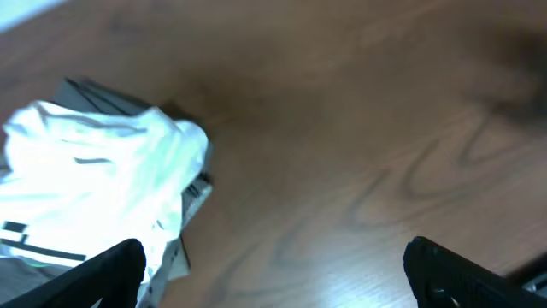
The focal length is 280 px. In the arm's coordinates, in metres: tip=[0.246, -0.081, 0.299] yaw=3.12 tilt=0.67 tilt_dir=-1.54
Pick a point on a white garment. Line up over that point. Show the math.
White garment: at (105, 168)
Going straight down, the gripper lands at: (283, 222)
Offset right in the picture ≈ -0.213 m
Offset up in the picture ≈ 0.064 m
Picture right, in the arm's axes = (cos(yaw), sin(yaw)) = (cos(3.12), sin(3.12)) = (-1.000, 0.022)
Picture up, in the arm's axes = (-sin(yaw), cos(yaw)) = (-0.022, -1.000)
Move = offset right × picture right + offset up × picture up = -0.213 × (-1.000, 0.022) + 0.064 × (-0.022, -1.000) = (0.212, -0.069) m
Goal = tip + move = (0.246, -0.081) + (0.212, -0.069) = (0.458, -0.150) m
Length of the move = √(0.212² + (-0.069)²) = 0.223 m
Lined up before moving (within 0.02 m)? 0.223 ≥ 0.02, so no
